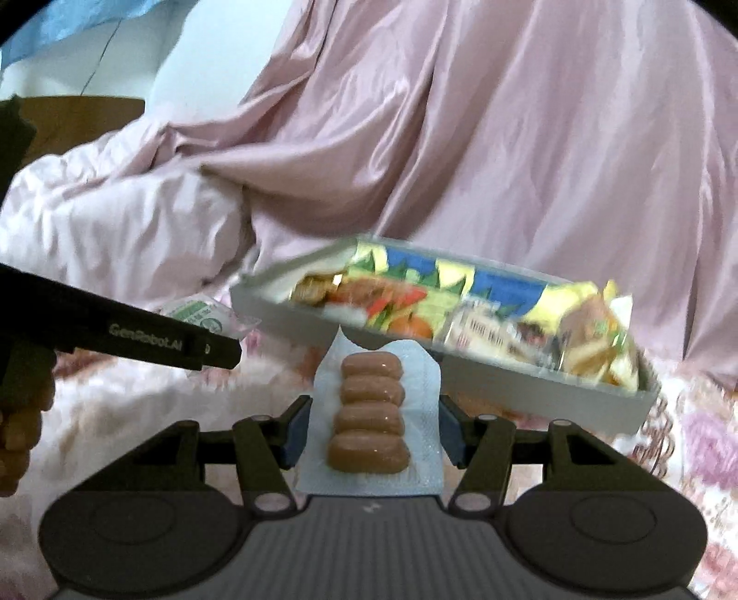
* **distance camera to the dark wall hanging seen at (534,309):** no dark wall hanging in view
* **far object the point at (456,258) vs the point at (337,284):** the point at (456,258)
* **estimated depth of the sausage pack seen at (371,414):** 12.2 cm
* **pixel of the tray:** (507,393)
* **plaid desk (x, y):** not in this picture
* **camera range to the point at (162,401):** 24.5 cm
